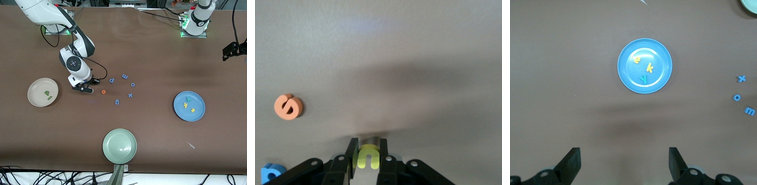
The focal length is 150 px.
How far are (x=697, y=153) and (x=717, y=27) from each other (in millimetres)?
501

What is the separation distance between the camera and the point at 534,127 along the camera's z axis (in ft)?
1.974

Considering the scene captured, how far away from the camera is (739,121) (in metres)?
0.598

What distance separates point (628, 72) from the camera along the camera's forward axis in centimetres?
55.9

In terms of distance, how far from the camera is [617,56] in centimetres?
55.9

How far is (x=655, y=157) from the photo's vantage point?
0.621 meters

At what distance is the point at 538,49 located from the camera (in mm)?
555

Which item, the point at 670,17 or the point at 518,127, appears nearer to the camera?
the point at 670,17

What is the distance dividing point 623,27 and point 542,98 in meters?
0.414

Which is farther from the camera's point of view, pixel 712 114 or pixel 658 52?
pixel 712 114

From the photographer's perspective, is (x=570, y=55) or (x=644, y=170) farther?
(x=644, y=170)

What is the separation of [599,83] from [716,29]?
0.478m

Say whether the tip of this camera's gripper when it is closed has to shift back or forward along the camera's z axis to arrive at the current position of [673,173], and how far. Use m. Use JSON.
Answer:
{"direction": "back", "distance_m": 0.029}

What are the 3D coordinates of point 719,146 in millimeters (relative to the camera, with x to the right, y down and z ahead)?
(350, 216, 614)

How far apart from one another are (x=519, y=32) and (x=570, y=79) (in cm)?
24.6

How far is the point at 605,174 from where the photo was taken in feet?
2.082

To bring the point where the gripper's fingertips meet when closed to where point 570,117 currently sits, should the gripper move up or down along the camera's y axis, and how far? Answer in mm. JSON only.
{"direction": "down", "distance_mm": 32}

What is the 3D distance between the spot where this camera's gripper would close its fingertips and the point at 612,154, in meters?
0.500

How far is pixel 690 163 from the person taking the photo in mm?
625

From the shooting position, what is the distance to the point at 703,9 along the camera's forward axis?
534mm

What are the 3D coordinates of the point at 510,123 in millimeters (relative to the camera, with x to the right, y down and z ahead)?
(-503, 119, 600)

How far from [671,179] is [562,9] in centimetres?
79.7

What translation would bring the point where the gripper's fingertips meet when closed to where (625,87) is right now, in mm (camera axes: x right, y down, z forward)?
(-26, -87, 413)

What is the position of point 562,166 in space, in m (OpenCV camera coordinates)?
(-0.056, 0.056, 0.114)

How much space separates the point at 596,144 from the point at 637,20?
509 millimetres
